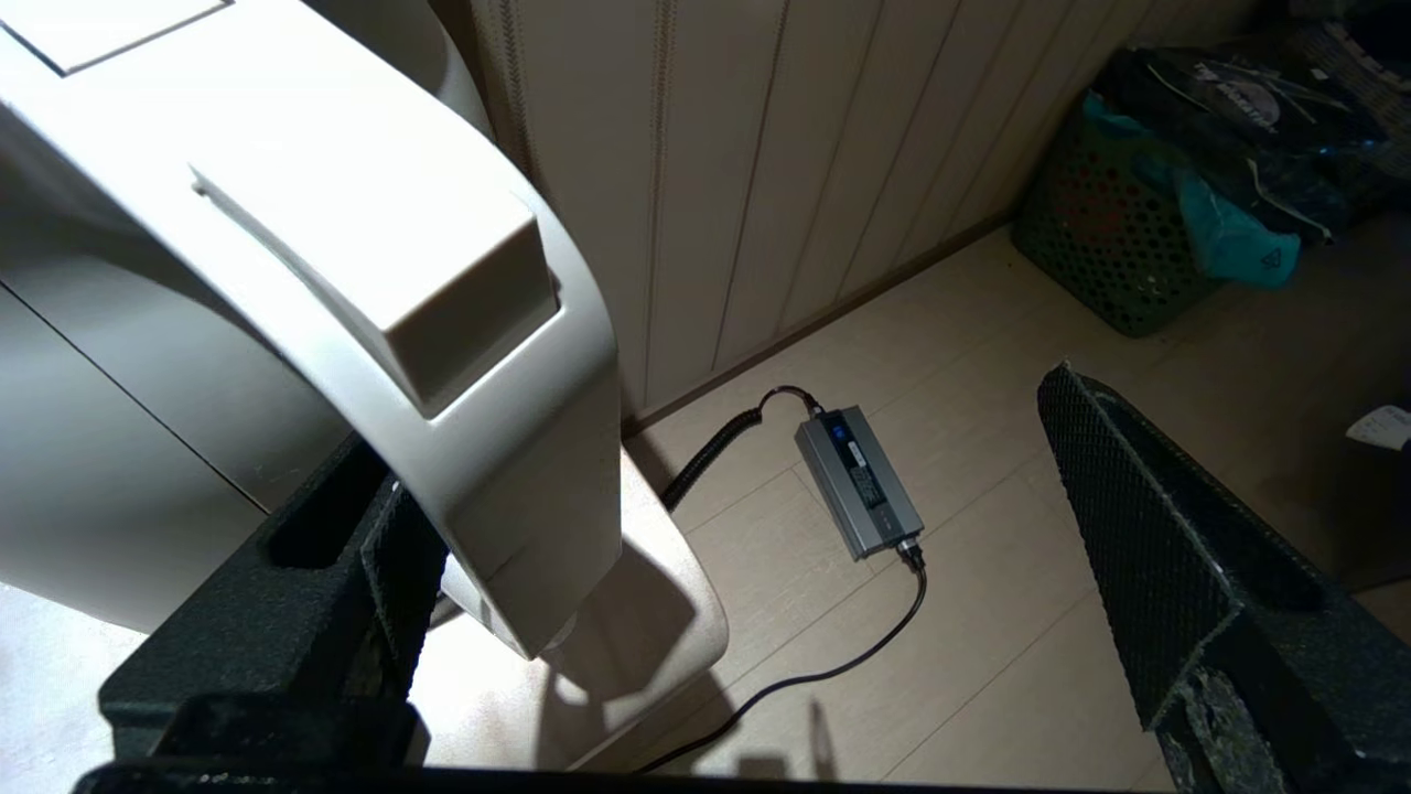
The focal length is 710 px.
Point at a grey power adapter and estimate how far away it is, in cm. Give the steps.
Position in the image: (854, 475)
Endpoints: (821, 412), (891, 547)
Apparent size = sqrt((891 - 821)^2 + (547 - 412)^2) = 152 px
Actual size ≈ 22.9 cm
Distance from the camera = focal length * actual size / apparent size = 710 * 22.9 / 152 = 107.0 cm
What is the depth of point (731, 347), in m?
1.13
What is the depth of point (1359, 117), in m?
1.02
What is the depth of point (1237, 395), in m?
1.26
